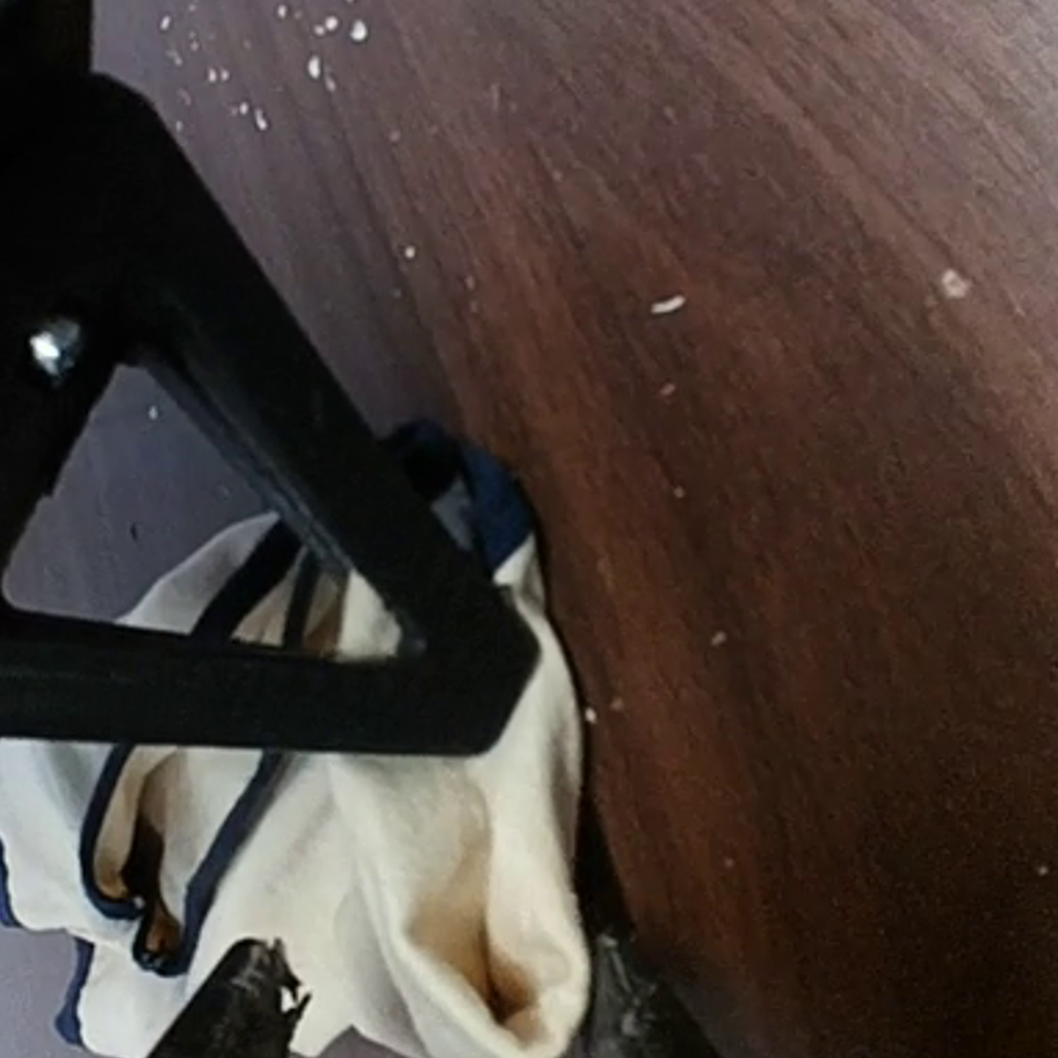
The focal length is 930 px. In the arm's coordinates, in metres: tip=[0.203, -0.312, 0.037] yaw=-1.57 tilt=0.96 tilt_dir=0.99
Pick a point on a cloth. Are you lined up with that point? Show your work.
Cloth: pixel (407, 879)
Where the gripper would land, going straight down: (444, 984)
Error right in the image ≈ -0.007 m
Error up in the image ≈ 0.010 m
Image right, in the arm's axes = (cos(yaw), sin(yaw)) = (cos(-1.57), sin(-1.57)) = (0.001, -1.000)
Image up, in the arm's axes = (-sin(yaw), cos(yaw)) = (1.000, 0.001)
Move = error right × image right + error up × image up = -0.007 × (0.001, -1.000) + 0.010 × (1.000, 0.001) = (0.010, 0.007) m
New position = tip + move = (0.203, -0.312) + (0.010, 0.007) = (0.213, -0.305) m
Distance to move = √(0.010² + 0.007²) = 0.012 m
Lined up (within 0.02 m)? 0.012 < 0.02, so yes
